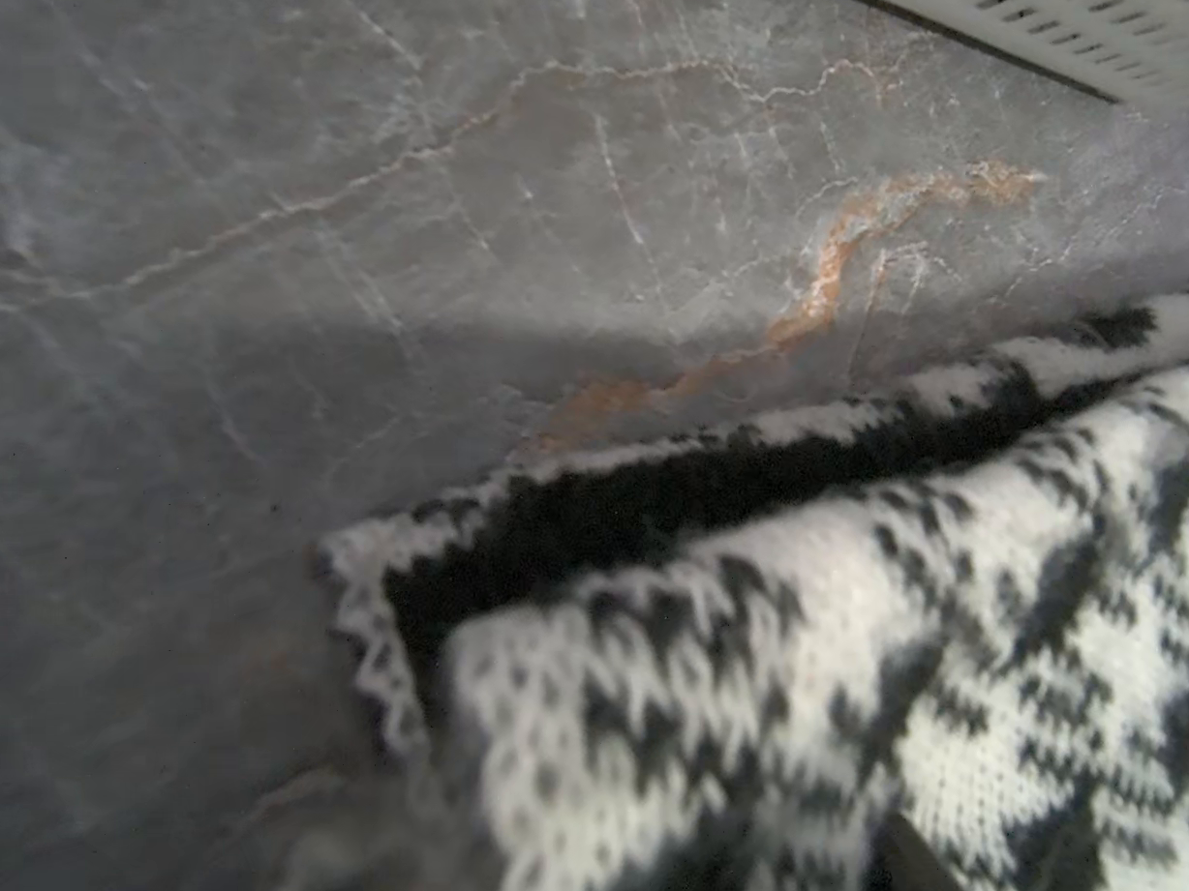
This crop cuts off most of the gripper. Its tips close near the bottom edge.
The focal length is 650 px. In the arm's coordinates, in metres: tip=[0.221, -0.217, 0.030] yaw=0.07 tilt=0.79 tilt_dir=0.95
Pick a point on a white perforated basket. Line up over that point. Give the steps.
White perforated basket: pixel (1161, 4)
Going straight down, the gripper lands at: (625, 813)
Error right in the image ≈ 0.115 m
Error up in the image ≈ 0.159 m
Image right, in the arm's axes = (cos(yaw), sin(yaw)) = (cos(0.07), sin(0.07)) = (0.998, 0.070)
Image up, in the arm's axes = (-sin(yaw), cos(yaw)) = (-0.070, 0.998)
Move = error right × image right + error up × image up = 0.115 × (0.998, 0.070) + 0.159 × (-0.070, 0.998) = (0.104, 0.167) m
Goal = tip + move = (0.221, -0.217) + (0.104, 0.167) = (0.325, -0.050) m
Distance to move = √(0.104² + 0.167²) = 0.197 m
Lined up before the move (within 0.02 m)? 0.197 ≥ 0.02, so no
